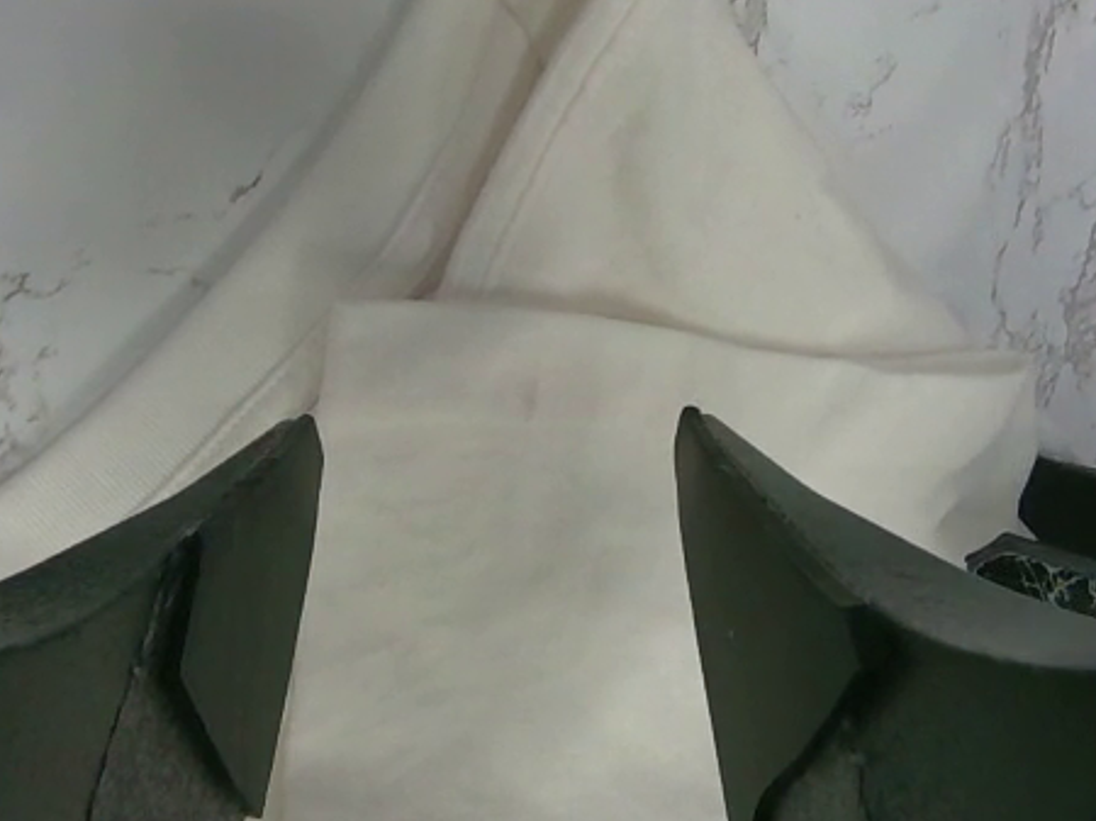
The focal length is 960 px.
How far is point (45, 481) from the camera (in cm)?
16.6
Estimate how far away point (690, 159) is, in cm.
18.6
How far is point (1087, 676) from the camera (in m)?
0.04
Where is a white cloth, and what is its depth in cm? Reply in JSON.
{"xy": [568, 166], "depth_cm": 18.0}
